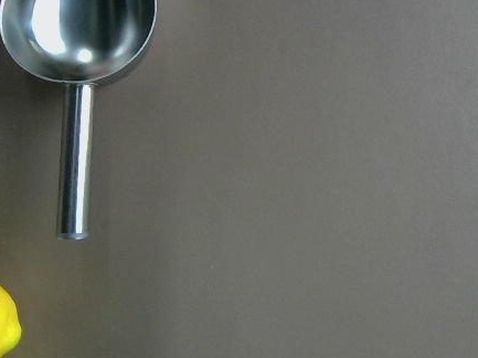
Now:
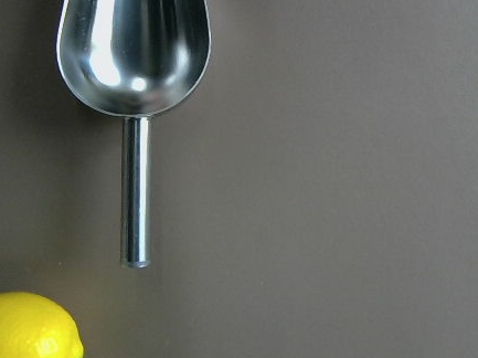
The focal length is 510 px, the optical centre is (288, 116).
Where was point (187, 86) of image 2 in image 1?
[132, 55]
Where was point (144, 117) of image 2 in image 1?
[85, 84]
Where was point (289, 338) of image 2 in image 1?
[241, 326]
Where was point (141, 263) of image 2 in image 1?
[78, 235]
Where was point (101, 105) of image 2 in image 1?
[40, 71]
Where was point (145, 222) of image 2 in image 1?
[82, 193]
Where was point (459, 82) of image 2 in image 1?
[419, 61]
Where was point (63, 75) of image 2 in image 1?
[4, 40]
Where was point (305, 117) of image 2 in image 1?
[259, 95]
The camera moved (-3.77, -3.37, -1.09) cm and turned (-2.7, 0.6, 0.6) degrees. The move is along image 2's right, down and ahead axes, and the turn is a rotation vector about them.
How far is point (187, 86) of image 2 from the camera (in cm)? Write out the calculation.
Same point in image 1: (132, 55)
Lens distortion: small
Corrected for the turn = (132, 55) rotated by (2.7, -0.6, -0.6) degrees = (124, 32)
Parallax in x = 124 − 187 = -63 px
Pixels from centre = 124 − 288 = -164 px
Depth = (focal length × move right − pixels from centre × move ahead) ÷ parallax = (510 × (-3.77) − (-164) × (-1.09)) ÷ (-63) = (-1922.7 − 178.76) ÷ (-63) = -2101.46 ÷ (-63) = 33.4 cm
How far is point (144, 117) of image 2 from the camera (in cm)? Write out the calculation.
Same point in image 1: (85, 84)
Lens distortion: small
Corrected for the turn = (85, 84) rotated by (2.7, -0.6, -0.6) degrees = (78, 62)
Parallax in x = 78 − 144 = -66 px
Pixels from centre = 78 − 288 = -210 px
Depth = (focal length × move right − pixels from centre × move ahead) ÷ parallax = (510 × (-3.77) − (-210) × (-1.09)) ÷ (-66) = (-1922.7 − 228.9) ÷ (-66) = -2151.6 ÷ (-66) = 32.6 cm
